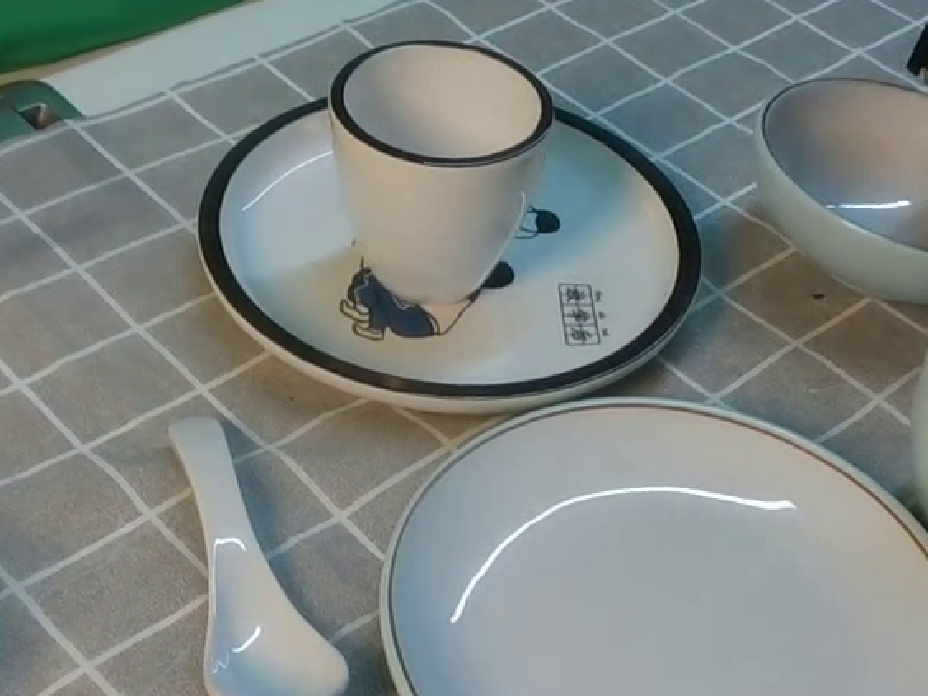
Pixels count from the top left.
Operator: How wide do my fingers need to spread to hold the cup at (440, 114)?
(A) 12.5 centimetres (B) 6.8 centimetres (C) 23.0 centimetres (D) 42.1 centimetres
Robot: B
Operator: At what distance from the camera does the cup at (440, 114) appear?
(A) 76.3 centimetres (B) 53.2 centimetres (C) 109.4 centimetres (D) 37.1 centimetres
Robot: B
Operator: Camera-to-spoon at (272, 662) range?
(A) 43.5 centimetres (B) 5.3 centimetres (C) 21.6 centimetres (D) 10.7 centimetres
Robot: A
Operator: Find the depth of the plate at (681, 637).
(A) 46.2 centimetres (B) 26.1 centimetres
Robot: A
